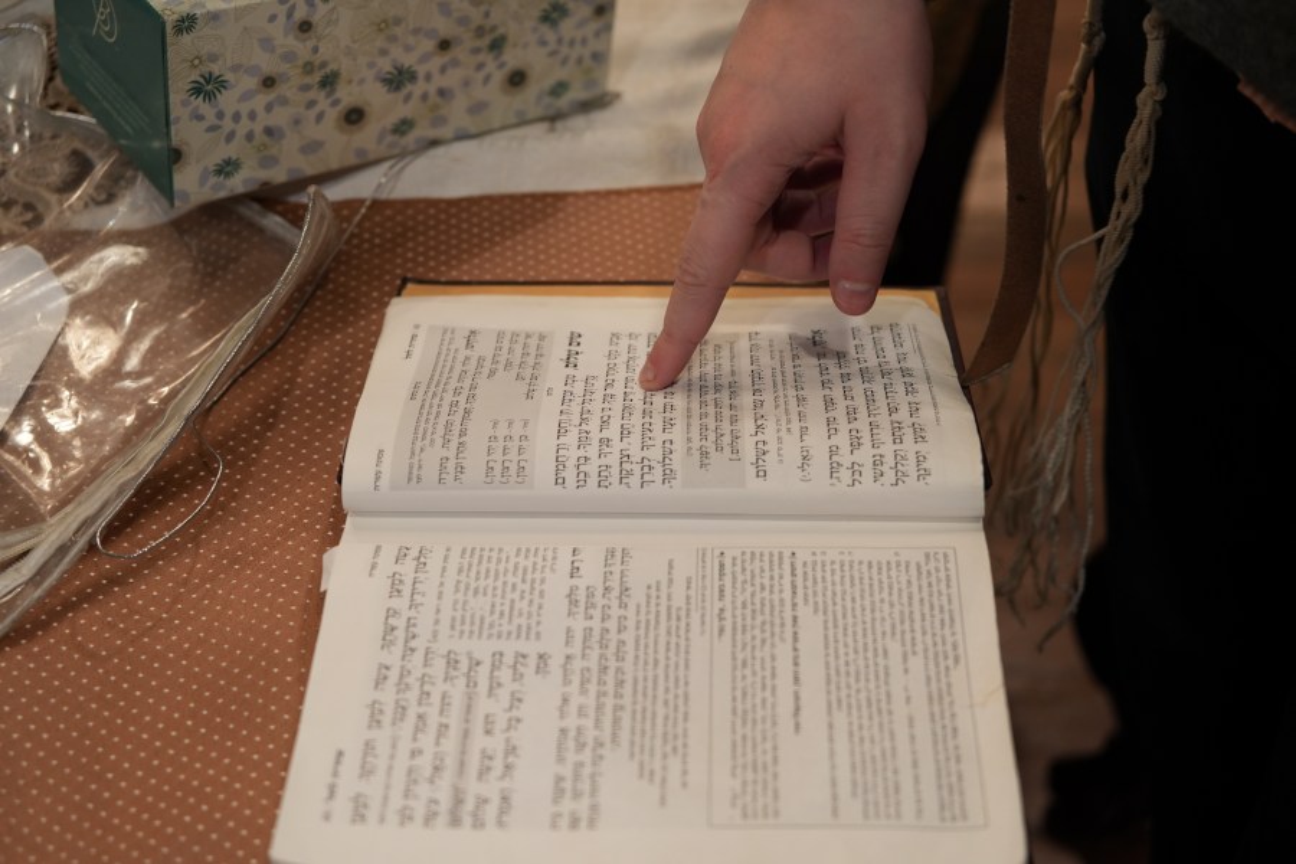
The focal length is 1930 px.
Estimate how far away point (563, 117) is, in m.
0.840
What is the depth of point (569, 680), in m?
0.609
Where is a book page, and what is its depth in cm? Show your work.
Pixel: (667, 442)
Edges: (360, 408), (974, 421)
Span in the image = sqrt((974 - 360)**2 + (421 - 408)**2) = 614 px
True span ~ 21.3 cm
Distance from the camera = focal length * true span / span in the image = 1930 * 21.3 / 614 = 67.0 cm
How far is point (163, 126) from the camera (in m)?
0.732
